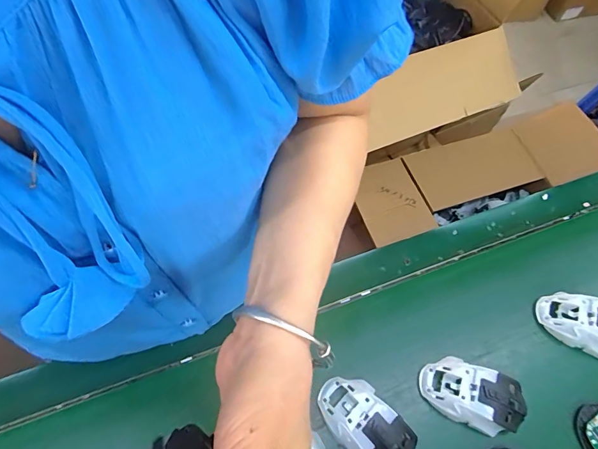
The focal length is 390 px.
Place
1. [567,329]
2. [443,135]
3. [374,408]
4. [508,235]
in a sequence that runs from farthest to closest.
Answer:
[443,135]
[508,235]
[567,329]
[374,408]

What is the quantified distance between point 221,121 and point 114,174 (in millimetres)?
52

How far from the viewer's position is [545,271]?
0.53 metres

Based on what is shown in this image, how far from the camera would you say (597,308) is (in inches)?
18.35

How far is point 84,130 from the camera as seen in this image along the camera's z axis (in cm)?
16.3

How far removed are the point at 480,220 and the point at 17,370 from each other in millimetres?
605

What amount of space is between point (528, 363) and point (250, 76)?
48.8 cm

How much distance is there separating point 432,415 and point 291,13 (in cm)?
44.6

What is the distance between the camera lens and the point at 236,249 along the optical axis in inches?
10.52

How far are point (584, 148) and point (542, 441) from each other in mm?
919

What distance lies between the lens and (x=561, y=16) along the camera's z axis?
173.0 cm

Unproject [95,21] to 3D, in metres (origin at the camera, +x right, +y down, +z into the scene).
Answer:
(-0.068, -0.068, 0.134)

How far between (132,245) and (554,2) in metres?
2.22

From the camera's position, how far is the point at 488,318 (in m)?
0.50

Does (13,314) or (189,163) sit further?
(13,314)

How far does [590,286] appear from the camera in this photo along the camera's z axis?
517mm

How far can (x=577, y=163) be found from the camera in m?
1.08

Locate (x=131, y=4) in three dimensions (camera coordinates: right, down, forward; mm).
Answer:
(-56, -73, 134)

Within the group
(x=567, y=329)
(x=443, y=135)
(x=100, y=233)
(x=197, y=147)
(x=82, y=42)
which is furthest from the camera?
(x=443, y=135)

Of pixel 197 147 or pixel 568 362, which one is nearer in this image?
pixel 197 147

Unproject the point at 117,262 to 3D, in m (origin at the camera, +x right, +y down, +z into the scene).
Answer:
(-0.097, 0.020, 0.216)

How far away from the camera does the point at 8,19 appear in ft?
0.42

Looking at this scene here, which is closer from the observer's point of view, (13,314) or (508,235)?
(13,314)
